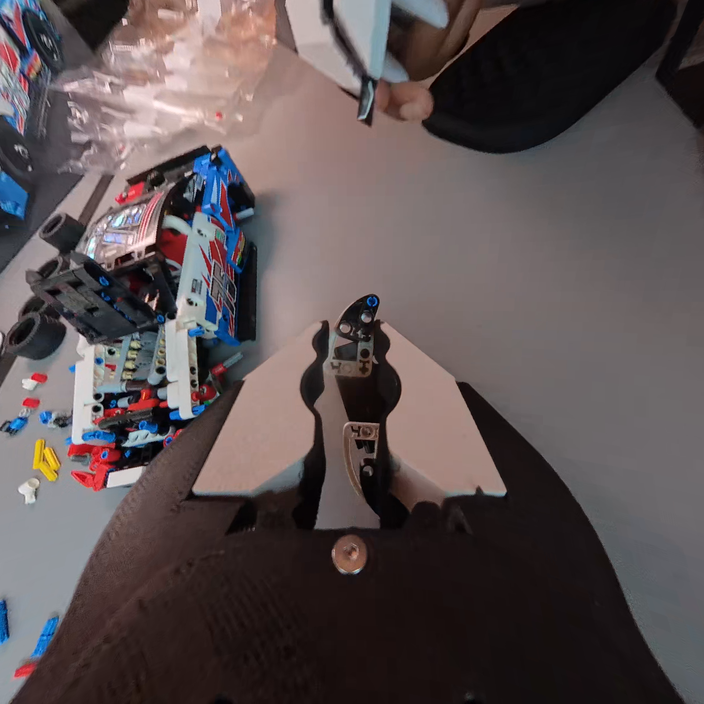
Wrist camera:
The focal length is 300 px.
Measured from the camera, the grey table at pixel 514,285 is eighteen centimetres away.
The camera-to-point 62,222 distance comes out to thirty-five centimetres.
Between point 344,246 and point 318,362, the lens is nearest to point 318,362.
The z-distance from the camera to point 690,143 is eighteen centimetres.
